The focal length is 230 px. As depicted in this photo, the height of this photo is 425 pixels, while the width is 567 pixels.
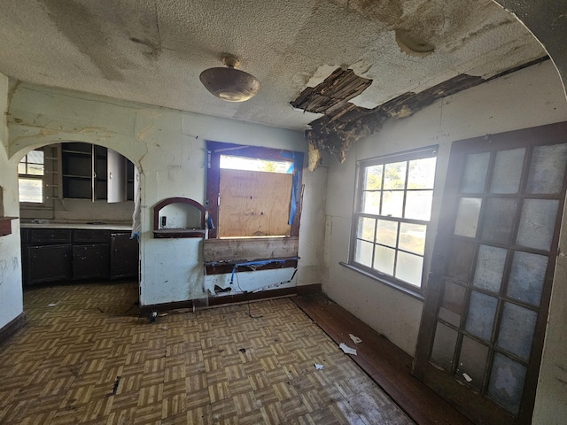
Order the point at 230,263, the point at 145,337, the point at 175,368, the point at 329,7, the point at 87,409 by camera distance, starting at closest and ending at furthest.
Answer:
1. the point at 329,7
2. the point at 87,409
3. the point at 175,368
4. the point at 145,337
5. the point at 230,263

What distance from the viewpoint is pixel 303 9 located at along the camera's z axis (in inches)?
46.8

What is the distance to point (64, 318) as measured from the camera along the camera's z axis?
2537mm

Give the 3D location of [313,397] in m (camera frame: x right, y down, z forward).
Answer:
(0.22, 1.38, 1.72)

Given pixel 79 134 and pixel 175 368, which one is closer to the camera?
pixel 175 368

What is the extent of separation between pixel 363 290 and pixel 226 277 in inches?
69.2

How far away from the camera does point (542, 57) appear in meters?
1.41

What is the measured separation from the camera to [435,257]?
1903 millimetres

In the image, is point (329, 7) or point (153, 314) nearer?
point (329, 7)

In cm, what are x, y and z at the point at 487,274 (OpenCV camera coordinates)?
(145, 44, 163)

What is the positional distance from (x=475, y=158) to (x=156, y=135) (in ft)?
10.2

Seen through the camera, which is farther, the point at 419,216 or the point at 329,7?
the point at 419,216

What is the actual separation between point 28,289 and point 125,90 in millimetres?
3165

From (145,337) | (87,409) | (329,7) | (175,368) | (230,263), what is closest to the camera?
(329,7)

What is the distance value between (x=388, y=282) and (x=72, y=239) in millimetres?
4360

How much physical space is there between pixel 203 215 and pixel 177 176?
1.82ft

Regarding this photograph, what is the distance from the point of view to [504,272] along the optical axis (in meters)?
1.54

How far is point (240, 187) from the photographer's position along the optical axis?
122 inches

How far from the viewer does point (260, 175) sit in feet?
10.5

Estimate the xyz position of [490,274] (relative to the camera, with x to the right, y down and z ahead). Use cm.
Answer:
(145, 43, 162)

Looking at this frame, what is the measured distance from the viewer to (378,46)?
1423 millimetres

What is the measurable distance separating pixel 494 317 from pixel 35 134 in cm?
419

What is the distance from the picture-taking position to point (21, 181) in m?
3.70
